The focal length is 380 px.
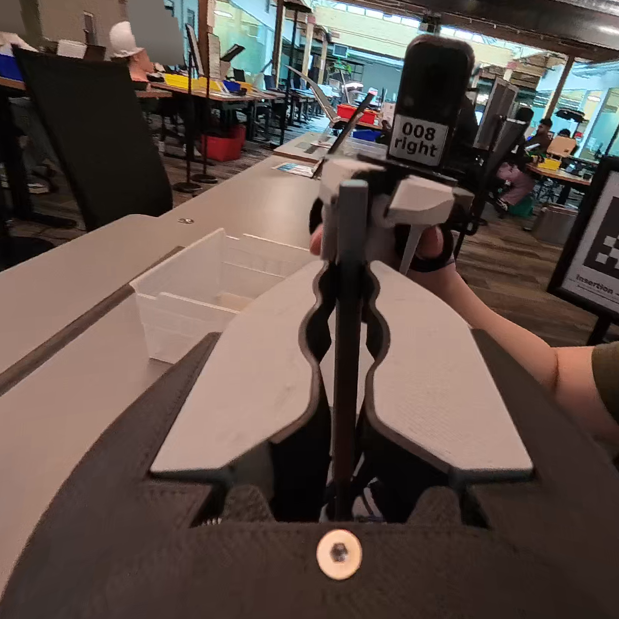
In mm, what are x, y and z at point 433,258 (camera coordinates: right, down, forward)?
(95, -40, 274)

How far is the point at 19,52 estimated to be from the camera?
0.77 meters

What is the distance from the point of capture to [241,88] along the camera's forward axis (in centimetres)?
492.9

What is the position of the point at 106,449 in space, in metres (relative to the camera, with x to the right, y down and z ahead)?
(-0.035, 0.024, 0.073)

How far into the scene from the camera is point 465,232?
2.00 meters

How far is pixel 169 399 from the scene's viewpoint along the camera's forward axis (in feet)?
0.27

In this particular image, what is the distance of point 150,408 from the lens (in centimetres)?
8.0

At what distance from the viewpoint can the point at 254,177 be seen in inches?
57.47

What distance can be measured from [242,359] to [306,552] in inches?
1.76

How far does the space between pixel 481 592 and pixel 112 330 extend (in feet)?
1.74

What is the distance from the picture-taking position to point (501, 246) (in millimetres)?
3462

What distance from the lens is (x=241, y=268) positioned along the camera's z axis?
0.60 meters

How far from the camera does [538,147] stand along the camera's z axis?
411.8 centimetres

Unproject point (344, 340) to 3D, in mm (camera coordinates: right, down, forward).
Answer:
(14, 11, 136)
